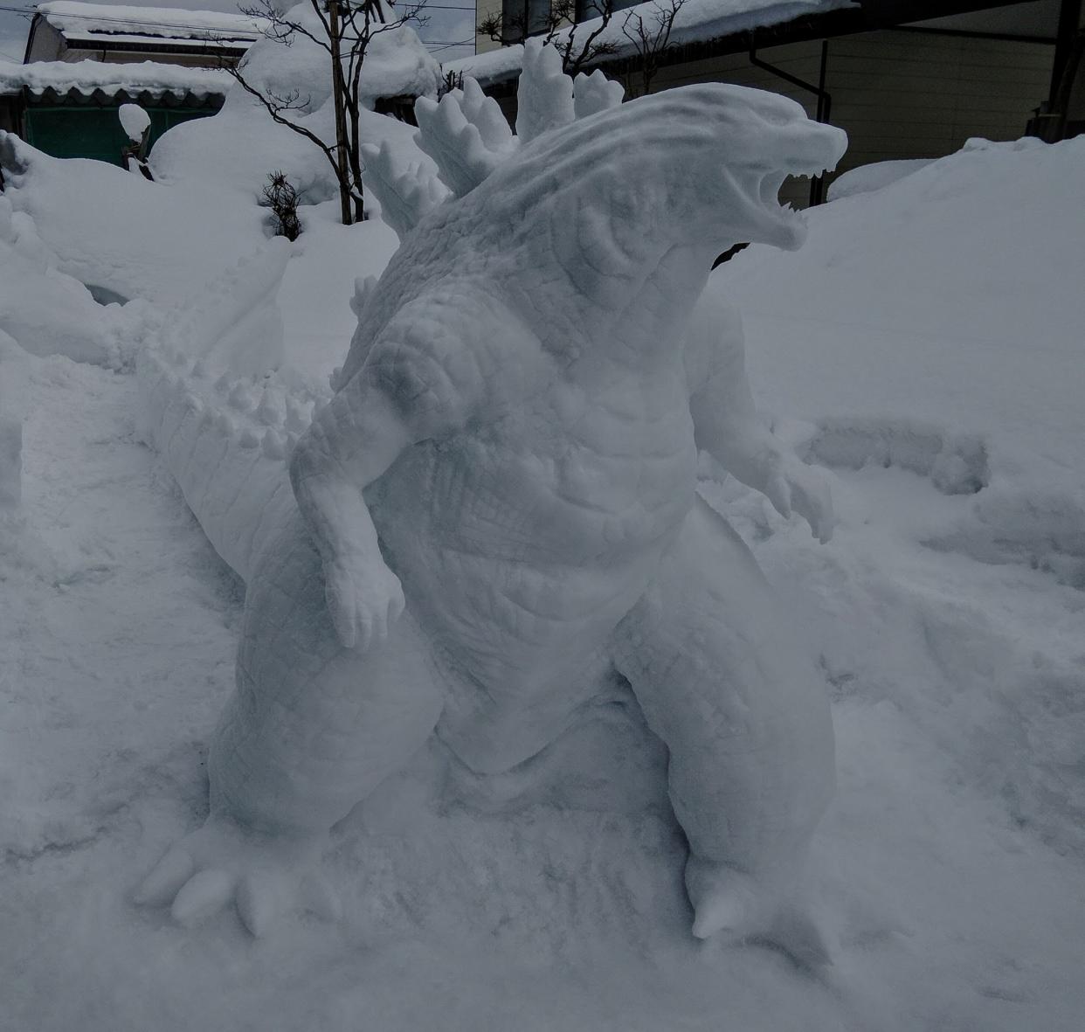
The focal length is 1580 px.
Question: The godzilla snow sculpture at (518, 499) — how wide is it in reality?
Answer: about 1.44 m

Question: From the camera, how far is the godzilla snow sculpture at (518, 499)?
Answer: about 2.95 m

